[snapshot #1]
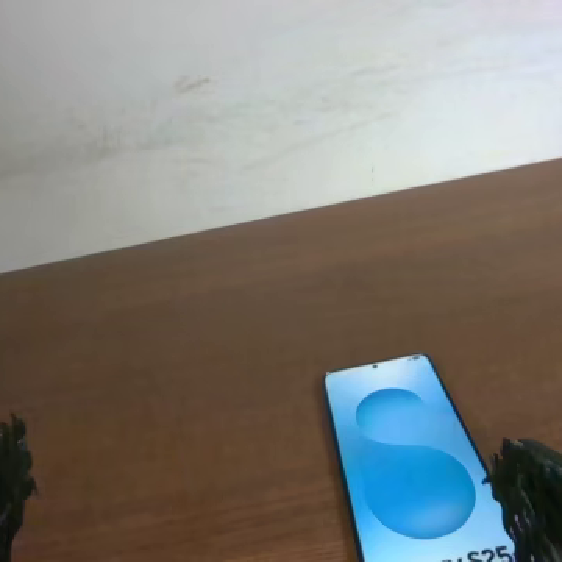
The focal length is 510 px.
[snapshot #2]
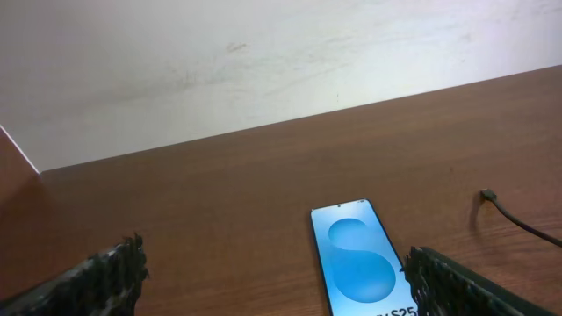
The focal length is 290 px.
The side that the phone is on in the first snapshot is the right.
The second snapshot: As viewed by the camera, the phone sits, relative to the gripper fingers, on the right.
